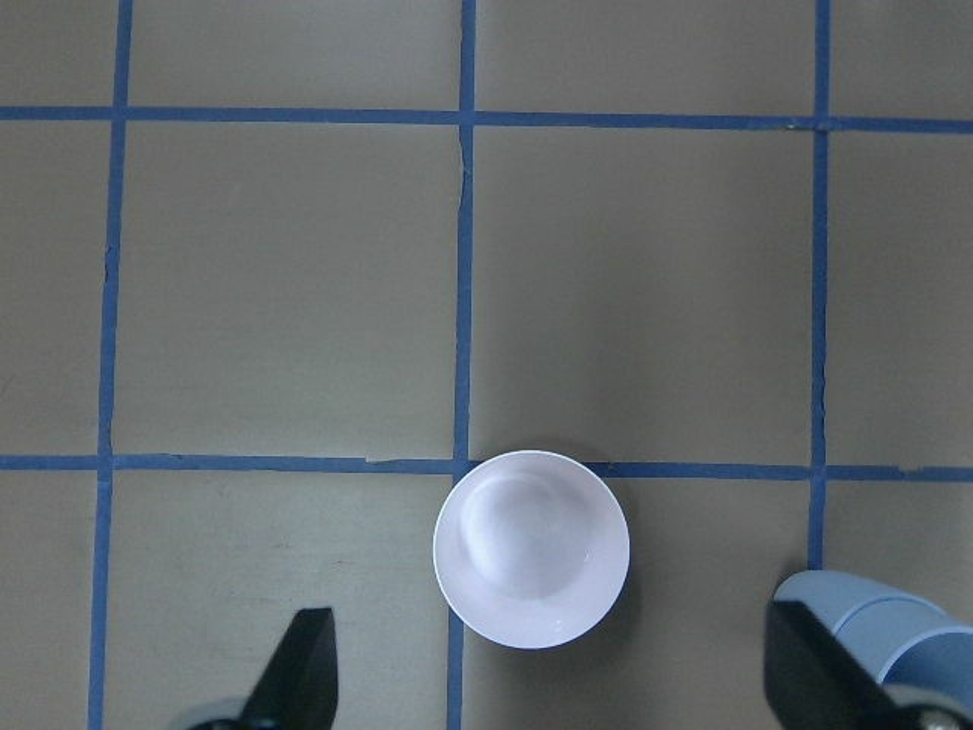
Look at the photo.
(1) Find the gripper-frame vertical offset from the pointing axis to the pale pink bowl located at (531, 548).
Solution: down: 9.8 centimetres
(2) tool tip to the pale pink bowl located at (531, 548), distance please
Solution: roughly 31.7 centimetres
